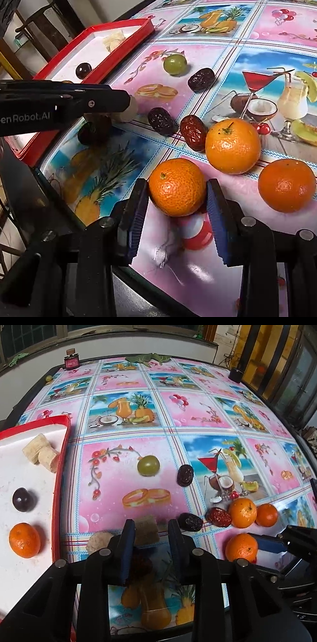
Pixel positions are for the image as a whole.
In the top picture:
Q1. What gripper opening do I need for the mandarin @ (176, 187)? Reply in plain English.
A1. A grasp on the mandarin @ (176, 187) requires a jaw opening of about 3.3 cm.

